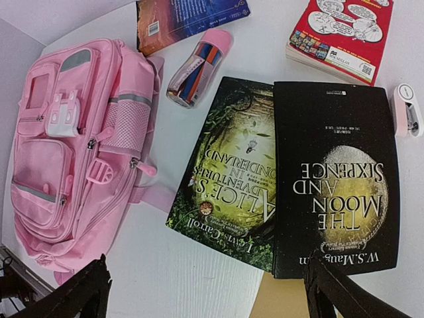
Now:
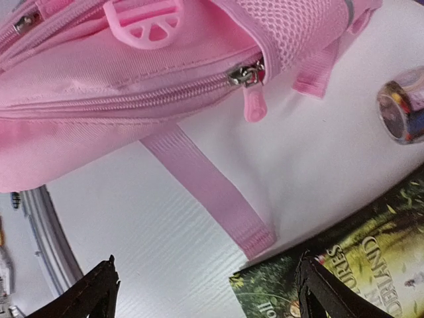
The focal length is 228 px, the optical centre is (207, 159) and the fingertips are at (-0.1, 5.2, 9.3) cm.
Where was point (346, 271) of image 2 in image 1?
[209, 172]
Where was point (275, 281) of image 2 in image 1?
[183, 205]
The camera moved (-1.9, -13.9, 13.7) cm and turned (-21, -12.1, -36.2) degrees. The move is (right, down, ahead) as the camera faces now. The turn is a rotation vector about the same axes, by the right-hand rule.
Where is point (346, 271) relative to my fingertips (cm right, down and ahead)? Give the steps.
Same point in image 1: (209, 172)
Lens distortion: too large to triangulate
Estimated depth ≈ 12.5 cm
Right of the camera ≈ 9.7 cm
Down from the camera ≈ 7.8 cm
From the fingertips = (right, down, depth) - fingertips = (9.7, 7.8, 12.5) - (-0.1, 5.2, 9.3) = (9.8, 2.6, 3.2) cm
Between the fingers? no
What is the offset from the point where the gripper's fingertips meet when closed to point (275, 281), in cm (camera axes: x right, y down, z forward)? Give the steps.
Same point in image 1: (183, 205)
Lens distortion: too large to triangulate
Estimated depth ≈ 14.4 cm
Right of the camera ≈ 5.0 cm
Down from the camera ≈ 8.8 cm
From the fingertips = (right, down, depth) - fingertips = (5.0, 8.8, 14.4) - (-0.1, 5.2, 9.3) = (5.1, 3.6, 5.1) cm
Between the fingers? no
